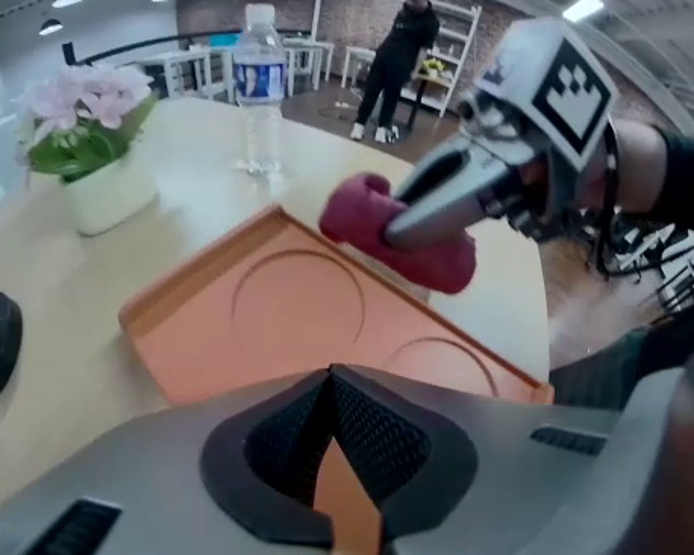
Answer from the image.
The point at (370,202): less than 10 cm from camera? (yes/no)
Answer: No.
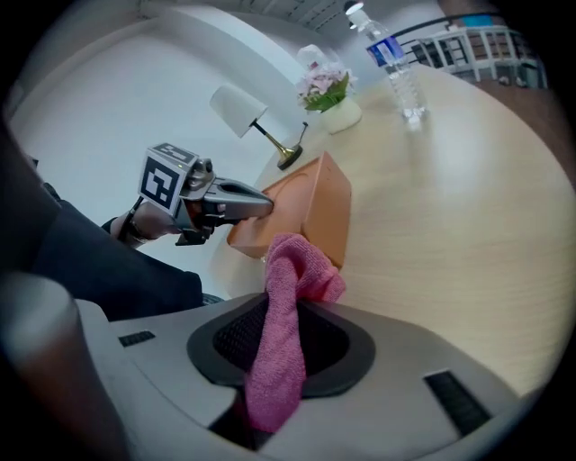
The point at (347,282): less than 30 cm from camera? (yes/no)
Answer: Yes.
